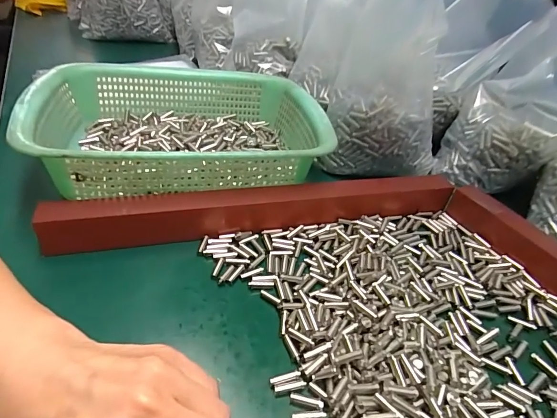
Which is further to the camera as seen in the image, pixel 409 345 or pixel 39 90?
pixel 39 90

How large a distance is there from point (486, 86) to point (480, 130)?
5.9 cm

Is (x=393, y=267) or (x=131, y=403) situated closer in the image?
(x=131, y=403)

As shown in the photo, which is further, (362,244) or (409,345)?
(362,244)

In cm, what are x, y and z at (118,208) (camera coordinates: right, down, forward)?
(-13.3, 0.0, 30.4)

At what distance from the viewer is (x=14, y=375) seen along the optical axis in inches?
6.64

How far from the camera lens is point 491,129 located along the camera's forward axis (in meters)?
0.40

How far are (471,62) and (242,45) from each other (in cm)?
31.4

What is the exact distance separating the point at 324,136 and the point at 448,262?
17.2 cm

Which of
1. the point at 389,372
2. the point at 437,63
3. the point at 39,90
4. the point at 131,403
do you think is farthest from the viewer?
the point at 437,63

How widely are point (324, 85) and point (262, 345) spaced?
1.156ft

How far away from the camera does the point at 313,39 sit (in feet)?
1.65

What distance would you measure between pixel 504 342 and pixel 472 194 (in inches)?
6.24

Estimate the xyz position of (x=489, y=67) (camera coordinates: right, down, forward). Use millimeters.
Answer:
(243, -162, 419)

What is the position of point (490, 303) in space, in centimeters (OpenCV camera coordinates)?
(18.1, 8.0, 31.1)

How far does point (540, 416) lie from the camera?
0.779 feet

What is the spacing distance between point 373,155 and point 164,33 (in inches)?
24.55

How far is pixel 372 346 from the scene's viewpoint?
0.25 meters

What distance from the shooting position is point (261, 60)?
53.9 centimetres

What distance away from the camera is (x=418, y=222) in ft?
1.27

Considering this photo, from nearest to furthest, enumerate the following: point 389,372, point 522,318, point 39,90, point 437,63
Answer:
point 389,372 < point 522,318 < point 39,90 < point 437,63

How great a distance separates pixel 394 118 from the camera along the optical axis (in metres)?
0.39

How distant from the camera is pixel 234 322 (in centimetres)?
28.0
